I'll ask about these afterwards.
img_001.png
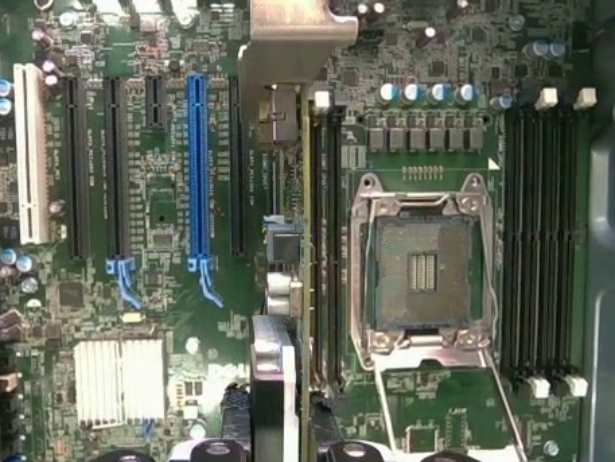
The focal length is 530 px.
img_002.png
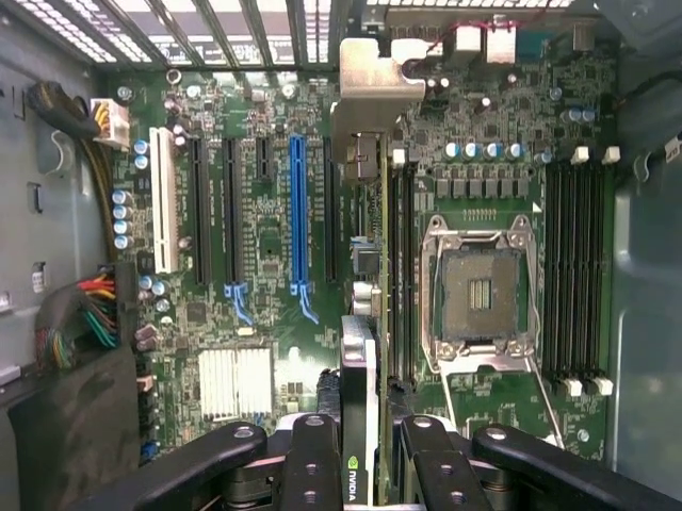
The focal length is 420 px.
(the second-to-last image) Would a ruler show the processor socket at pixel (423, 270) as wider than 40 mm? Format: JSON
{"result": true}
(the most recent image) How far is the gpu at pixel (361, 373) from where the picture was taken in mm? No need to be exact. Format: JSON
{"result_mm": 128}
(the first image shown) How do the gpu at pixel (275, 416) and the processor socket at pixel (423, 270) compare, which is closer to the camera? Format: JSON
{"result": "gpu"}
